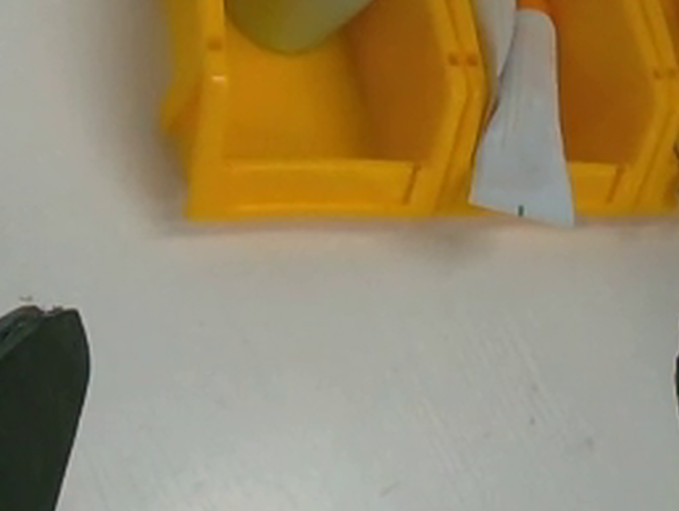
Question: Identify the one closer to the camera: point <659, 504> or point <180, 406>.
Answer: Point <180, 406>

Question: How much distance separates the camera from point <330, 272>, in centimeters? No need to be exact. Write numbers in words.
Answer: Forty-nine centimetres

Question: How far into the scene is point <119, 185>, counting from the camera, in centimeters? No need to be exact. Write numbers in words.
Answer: Forty-six centimetres

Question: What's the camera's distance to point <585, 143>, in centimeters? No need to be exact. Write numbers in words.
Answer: Fifty-five centimetres

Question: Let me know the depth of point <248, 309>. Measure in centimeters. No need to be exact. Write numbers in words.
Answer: Forty-six centimetres

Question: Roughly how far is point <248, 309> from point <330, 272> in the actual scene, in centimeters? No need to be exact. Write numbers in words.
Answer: Five centimetres

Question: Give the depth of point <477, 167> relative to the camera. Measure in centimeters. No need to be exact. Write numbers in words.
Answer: Forty-seven centimetres

